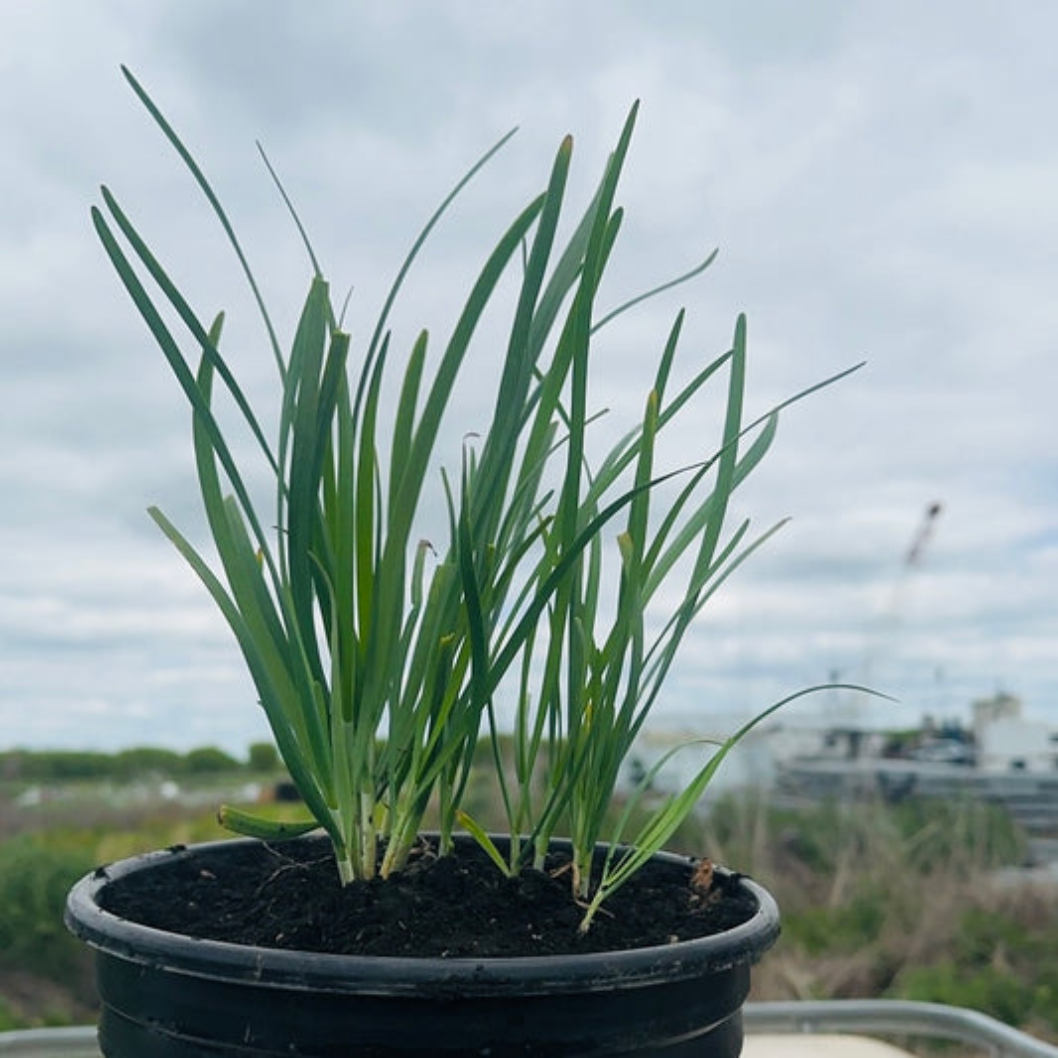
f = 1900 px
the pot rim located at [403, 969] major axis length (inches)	8.3
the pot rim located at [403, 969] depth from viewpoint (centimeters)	57.0
